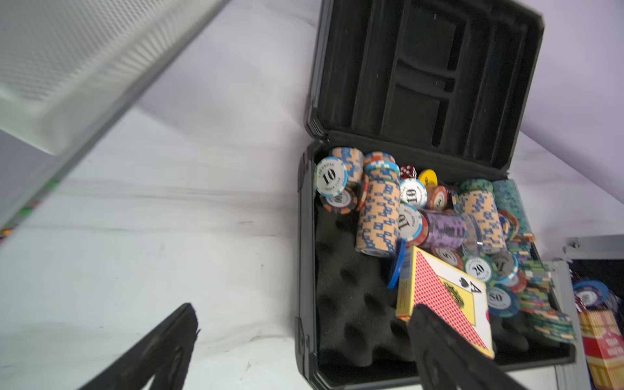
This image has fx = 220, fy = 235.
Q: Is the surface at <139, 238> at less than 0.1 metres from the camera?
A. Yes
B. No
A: B
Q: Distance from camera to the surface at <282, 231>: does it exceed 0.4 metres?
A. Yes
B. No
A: B
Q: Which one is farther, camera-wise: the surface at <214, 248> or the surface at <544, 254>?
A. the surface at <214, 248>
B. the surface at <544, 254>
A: B
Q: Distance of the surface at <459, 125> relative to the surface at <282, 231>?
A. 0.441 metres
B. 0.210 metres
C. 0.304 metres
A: C
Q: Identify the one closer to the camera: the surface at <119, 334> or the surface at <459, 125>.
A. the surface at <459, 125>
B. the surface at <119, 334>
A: B
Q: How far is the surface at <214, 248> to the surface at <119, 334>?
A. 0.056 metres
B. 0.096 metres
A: B
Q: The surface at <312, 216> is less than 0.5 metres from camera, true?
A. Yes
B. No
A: A
